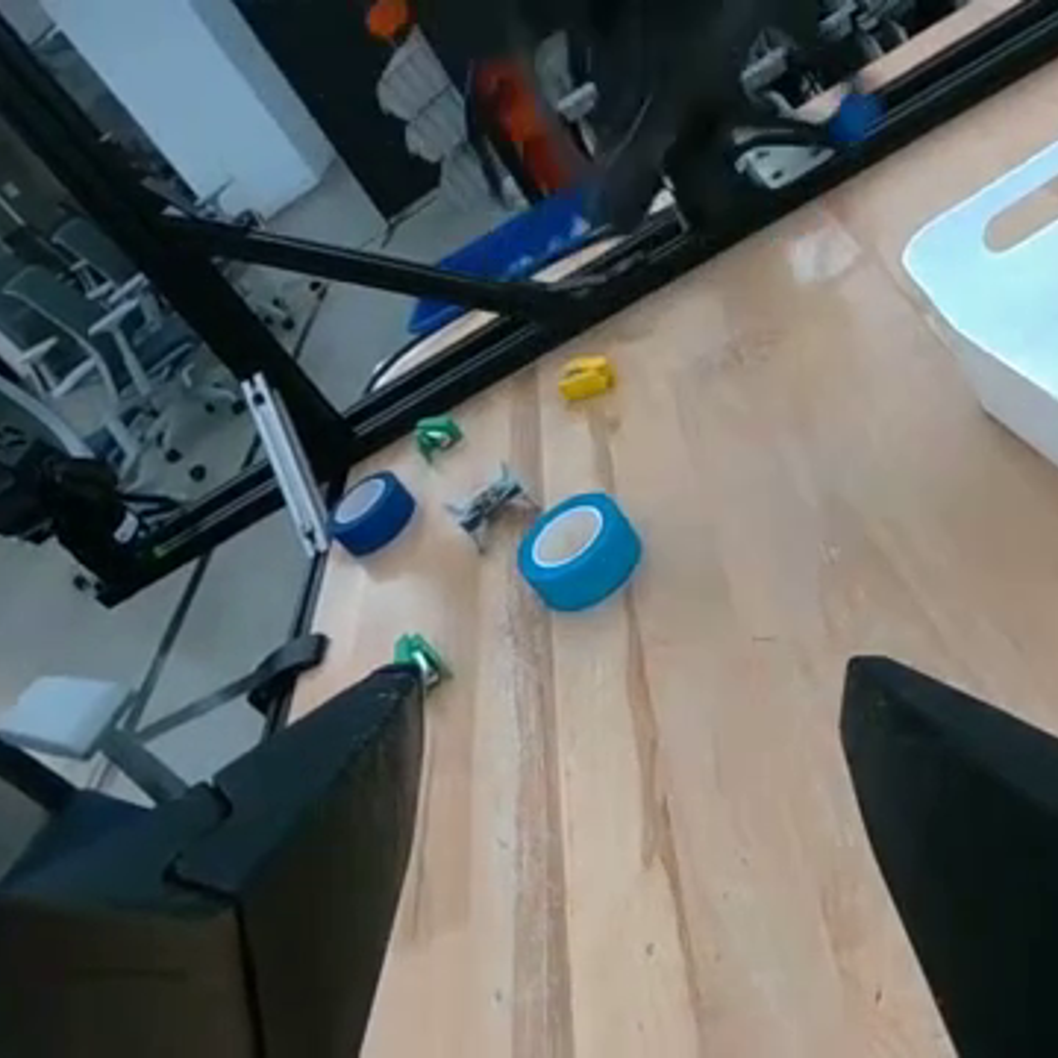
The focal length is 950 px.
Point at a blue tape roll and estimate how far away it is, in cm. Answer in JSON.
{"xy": [577, 559], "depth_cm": 47.4}
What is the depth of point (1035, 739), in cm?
8.2
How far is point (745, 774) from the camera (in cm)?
35.9
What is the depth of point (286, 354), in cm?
74.3
